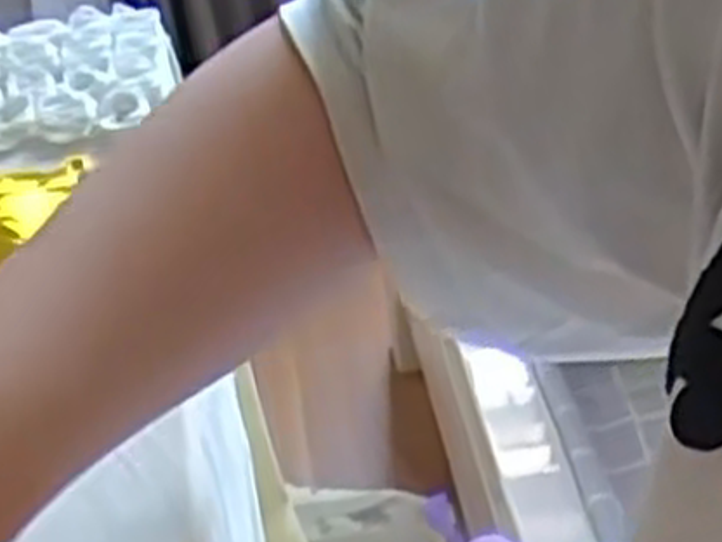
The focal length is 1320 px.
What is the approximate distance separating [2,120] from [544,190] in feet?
1.248

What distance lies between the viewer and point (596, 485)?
3.019 feet

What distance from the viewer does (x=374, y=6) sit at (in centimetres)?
40.8

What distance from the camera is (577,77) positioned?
1.148ft

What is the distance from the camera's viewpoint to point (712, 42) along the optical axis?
318 mm

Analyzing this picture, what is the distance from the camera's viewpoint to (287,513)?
42.57 inches

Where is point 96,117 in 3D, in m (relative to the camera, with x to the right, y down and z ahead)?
(-0.132, -0.077, 0.666)

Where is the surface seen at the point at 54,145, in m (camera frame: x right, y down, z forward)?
(-0.150, -0.062, 0.656)

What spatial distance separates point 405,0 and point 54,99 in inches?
12.77

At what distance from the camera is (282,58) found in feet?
1.427

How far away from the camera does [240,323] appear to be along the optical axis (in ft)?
1.421

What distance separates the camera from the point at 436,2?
0.396 m

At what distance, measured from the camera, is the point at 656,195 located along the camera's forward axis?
0.366 metres

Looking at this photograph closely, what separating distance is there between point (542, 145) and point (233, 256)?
4.51 inches

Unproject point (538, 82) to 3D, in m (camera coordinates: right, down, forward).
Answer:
(0.048, -0.051, 0.359)
